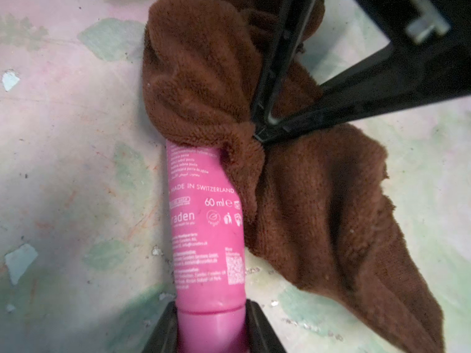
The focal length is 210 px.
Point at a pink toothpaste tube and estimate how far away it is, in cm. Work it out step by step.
Pixel: (206, 225)
Opposite edges: (172, 251), (244, 247)
Size in the image = sqrt((244 - 172)^2 + (251 - 247)^2) = 72 px
True size: about 2.9 cm
Depth = focal length * true size / size in the image = 210 * 2.9 / 72 = 8.5 cm
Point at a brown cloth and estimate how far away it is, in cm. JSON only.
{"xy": [308, 206], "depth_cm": 8.6}
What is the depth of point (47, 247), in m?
0.10
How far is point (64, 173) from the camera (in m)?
0.11
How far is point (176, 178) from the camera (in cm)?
8.8
